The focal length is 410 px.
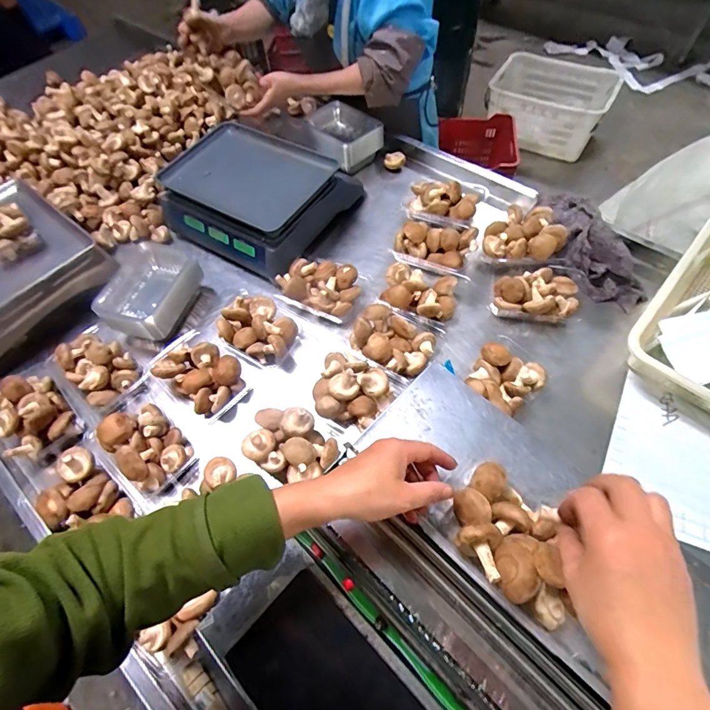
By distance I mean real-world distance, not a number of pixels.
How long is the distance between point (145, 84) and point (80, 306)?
2.196 ft

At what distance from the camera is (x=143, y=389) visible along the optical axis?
2.455ft

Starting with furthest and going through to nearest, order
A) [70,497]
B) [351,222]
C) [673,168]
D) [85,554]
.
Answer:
[673,168]
[351,222]
[70,497]
[85,554]

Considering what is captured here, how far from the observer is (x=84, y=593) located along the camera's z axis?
0.31 metres

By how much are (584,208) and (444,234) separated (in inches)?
11.84

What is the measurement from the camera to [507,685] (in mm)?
389

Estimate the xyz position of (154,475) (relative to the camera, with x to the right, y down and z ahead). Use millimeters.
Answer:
(-315, 189, 650)

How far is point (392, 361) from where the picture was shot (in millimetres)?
724

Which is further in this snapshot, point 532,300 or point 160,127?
point 160,127

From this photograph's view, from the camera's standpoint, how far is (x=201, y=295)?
35.10 inches

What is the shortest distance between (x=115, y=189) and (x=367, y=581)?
1.09 metres

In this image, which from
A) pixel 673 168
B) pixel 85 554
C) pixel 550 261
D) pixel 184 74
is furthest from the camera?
pixel 673 168

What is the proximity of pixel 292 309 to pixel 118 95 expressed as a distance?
2.700ft

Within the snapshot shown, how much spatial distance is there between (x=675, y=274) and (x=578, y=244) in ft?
0.56

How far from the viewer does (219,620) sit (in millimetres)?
492

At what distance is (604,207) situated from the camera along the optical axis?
160.8 centimetres

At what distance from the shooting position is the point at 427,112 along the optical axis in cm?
117.7

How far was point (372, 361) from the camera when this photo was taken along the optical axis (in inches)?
27.94

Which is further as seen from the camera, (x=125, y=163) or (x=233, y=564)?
(x=125, y=163)

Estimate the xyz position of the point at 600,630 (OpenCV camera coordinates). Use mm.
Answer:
(166, 187, 281)

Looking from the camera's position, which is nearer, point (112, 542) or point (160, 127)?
point (112, 542)

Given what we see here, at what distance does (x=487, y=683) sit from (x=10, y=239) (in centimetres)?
102.5

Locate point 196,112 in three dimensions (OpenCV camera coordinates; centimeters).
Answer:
(-42.8, -65.6, 111.9)
